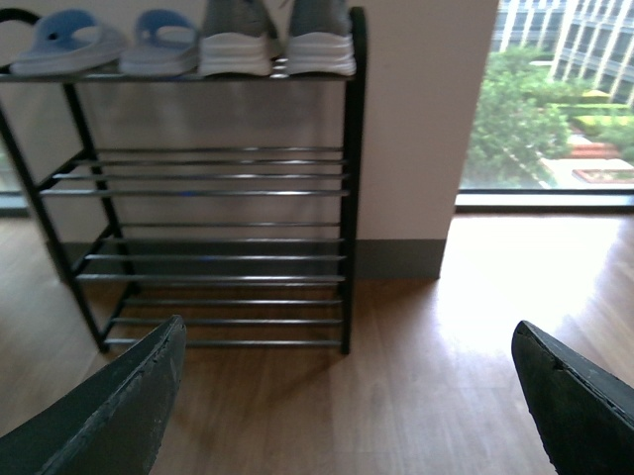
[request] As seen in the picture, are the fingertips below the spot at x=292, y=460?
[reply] no
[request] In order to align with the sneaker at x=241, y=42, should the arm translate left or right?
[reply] left
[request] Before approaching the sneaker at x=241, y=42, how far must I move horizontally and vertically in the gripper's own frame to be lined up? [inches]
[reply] left: 3.7 inches and up: 1.7 inches
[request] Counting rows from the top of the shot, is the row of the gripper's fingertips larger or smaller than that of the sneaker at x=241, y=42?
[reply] larger
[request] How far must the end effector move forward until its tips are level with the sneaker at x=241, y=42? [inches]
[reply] 16.3 inches
